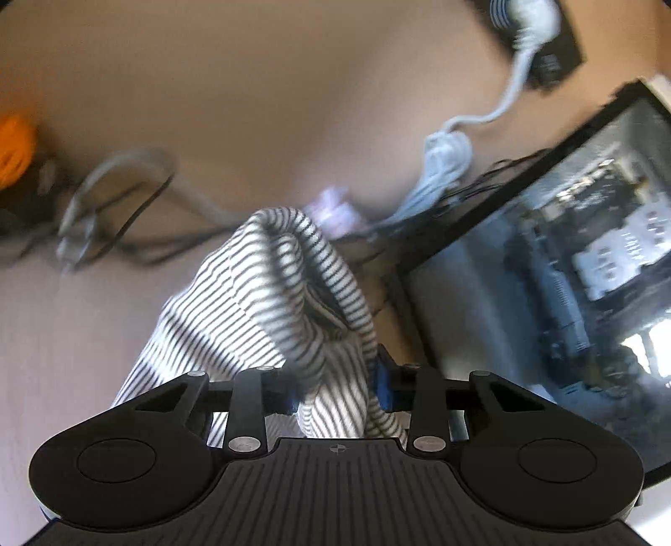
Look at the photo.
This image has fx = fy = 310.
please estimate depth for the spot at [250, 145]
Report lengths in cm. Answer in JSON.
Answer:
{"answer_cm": 24.9}
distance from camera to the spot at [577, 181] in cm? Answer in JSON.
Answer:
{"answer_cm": 29.2}
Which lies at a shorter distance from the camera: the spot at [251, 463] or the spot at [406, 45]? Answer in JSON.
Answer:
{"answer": "spot at [251, 463]"}
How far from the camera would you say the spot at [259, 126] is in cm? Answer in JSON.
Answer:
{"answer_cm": 23.5}
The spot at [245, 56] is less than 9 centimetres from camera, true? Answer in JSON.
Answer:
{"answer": false}
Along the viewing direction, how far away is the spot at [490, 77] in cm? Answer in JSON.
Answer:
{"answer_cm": 23.2}
